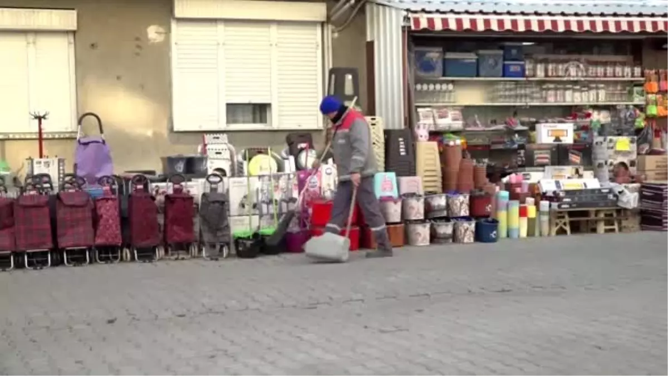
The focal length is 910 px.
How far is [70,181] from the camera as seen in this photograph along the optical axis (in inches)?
432

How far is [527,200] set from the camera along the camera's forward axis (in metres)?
13.2

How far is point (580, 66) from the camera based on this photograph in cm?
1509

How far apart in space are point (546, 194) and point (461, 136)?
1.86 meters

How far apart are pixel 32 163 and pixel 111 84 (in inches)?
67.8

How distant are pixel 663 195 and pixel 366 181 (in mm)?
5106

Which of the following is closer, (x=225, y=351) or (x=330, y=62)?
(x=225, y=351)

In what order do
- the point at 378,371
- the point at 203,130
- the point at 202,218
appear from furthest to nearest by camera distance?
1. the point at 203,130
2. the point at 202,218
3. the point at 378,371

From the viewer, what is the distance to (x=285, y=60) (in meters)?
13.6

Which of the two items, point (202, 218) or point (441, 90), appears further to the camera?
point (441, 90)

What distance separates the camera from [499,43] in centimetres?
1469

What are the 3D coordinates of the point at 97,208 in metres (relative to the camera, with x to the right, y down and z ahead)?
(-2.80, 0.24, 10.78)

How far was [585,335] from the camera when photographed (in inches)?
279

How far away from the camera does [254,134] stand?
13.5 meters

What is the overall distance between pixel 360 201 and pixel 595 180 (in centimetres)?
449

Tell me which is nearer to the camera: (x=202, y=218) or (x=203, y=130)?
(x=202, y=218)

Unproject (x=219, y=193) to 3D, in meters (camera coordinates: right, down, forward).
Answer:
(-1.44, 0.07, 11.38)

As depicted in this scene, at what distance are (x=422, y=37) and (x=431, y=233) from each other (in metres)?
3.46

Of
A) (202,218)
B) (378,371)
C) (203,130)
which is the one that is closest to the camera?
(378,371)

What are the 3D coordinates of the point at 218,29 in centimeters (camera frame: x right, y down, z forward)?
(-168, -230, 1320)

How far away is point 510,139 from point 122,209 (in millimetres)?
6717

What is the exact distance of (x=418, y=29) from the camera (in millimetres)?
13023

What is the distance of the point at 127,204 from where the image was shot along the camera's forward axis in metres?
10.9
